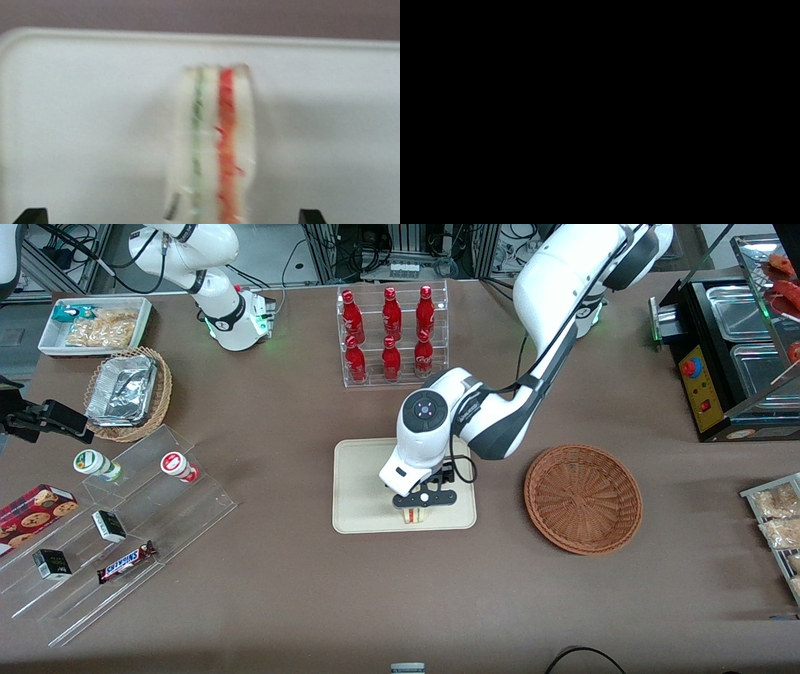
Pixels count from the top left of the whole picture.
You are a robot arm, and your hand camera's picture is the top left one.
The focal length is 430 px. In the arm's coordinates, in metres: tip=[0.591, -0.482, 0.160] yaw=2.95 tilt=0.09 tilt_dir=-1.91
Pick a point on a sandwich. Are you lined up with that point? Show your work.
Sandwich: at (216, 178)
Spot straight below the gripper: (187, 138)
Error right in the image ≈ 0.019 m
Error up in the image ≈ -0.027 m
Image right, in the arm's axes = (cos(yaw), sin(yaw)) = (cos(2.95), sin(2.95)) = (-0.982, 0.190)
Image up, in the arm's axes = (-sin(yaw), cos(yaw)) = (-0.190, -0.982)
Move = error right × image right + error up × image up = 0.019 × (-0.982, 0.190) + (-0.027) × (-0.190, -0.982) = (-0.014, 0.030) m
Goal = tip + move = (0.591, -0.482) + (-0.014, 0.030) = (0.577, -0.452) m
Distance to move = √((-0.014)² + 0.030²) = 0.033 m
Lined up (within 0.02 m)? 0.033 ≥ 0.02, so no
